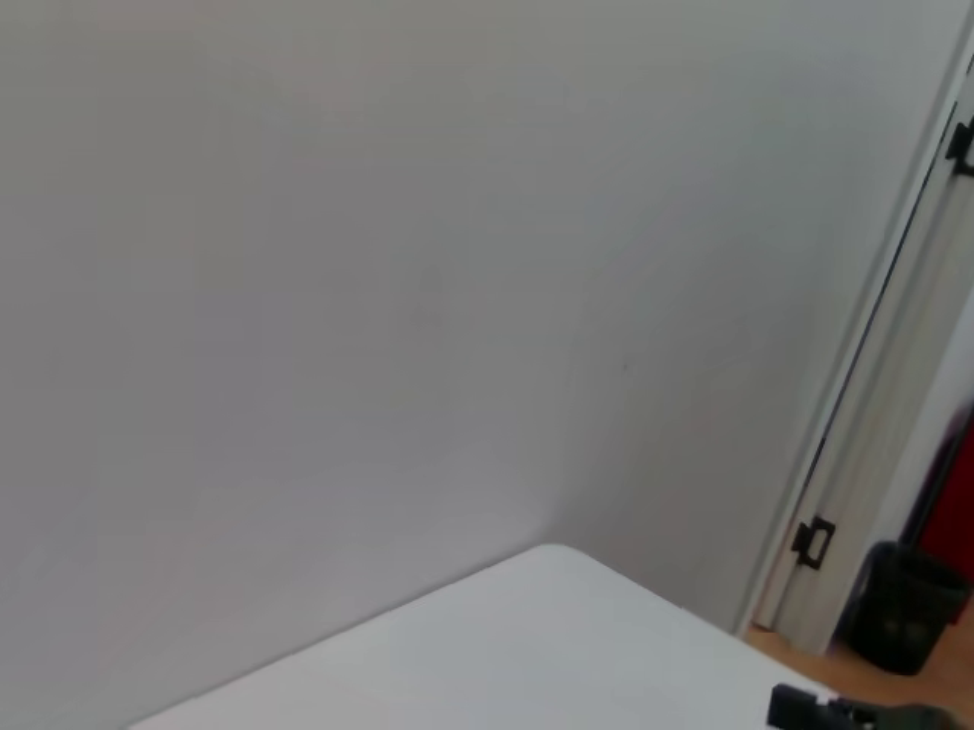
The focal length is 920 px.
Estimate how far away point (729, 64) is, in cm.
69.4
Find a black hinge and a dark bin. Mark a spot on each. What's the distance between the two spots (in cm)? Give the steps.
Black hinge: at (810, 542), depth ≈ 173.2 cm
Dark bin: at (898, 610), depth ≈ 175.9 cm
Gap in the image plane ≈ 21.9 cm
Depth gap = 175.9 - 173.2 = 2.7 cm
Straight-line distance = sqrt(gap in the image plane^2 + depth gap^2) = sqrt(21.9^2 + 2.7^2) = 22.1 cm
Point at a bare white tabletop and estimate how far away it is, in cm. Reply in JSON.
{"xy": [533, 656], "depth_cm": 59.4}
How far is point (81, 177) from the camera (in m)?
0.337
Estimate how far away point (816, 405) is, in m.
1.216
